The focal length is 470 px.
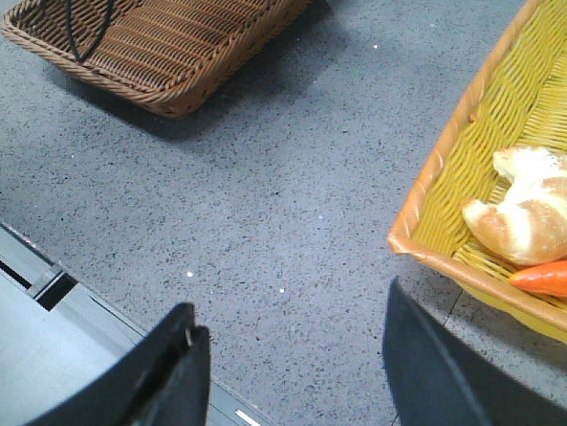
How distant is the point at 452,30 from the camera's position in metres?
0.52

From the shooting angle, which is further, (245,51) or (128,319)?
(245,51)

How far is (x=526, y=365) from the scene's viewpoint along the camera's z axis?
30.7 centimetres

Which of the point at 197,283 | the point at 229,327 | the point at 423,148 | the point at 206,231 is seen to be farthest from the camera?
the point at 423,148

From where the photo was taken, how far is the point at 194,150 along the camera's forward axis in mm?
441

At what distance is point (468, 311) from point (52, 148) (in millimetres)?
395

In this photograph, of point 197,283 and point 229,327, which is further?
point 197,283

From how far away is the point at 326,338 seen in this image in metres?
0.33

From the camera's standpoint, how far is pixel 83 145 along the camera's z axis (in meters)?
0.46

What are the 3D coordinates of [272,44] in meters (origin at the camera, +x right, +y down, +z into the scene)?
(-0.013, -0.188, 0.525)

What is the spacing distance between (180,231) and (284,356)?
0.14 metres

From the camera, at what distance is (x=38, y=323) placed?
117.6 cm

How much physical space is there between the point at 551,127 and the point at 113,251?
386 millimetres

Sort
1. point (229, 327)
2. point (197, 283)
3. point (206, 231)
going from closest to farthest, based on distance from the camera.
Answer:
point (229, 327), point (197, 283), point (206, 231)

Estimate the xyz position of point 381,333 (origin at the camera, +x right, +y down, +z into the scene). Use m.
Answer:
(0.067, 0.083, 0.327)

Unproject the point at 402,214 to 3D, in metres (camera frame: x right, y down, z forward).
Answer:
(0.075, 0.001, 0.298)

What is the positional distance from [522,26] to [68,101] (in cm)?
44.2

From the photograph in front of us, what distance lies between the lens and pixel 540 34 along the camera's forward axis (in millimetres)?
428

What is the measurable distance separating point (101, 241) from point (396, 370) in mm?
334

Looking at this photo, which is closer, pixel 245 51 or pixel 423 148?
pixel 423 148

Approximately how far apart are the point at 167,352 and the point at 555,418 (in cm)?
6.3

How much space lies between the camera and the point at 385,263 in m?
0.36

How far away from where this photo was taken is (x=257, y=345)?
32.9 cm
